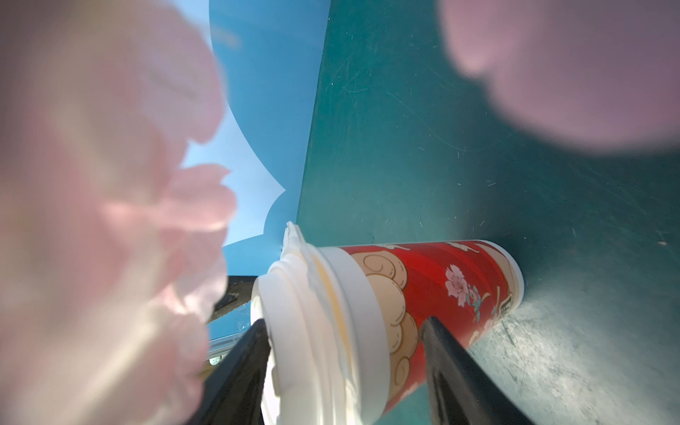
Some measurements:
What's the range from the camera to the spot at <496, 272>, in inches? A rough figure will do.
6 in
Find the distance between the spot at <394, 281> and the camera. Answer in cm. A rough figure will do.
11 cm
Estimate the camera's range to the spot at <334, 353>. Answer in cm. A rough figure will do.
9 cm
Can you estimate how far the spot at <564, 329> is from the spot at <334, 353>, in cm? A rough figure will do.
18 cm
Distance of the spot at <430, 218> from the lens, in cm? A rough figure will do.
25 cm
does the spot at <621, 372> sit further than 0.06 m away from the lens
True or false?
true
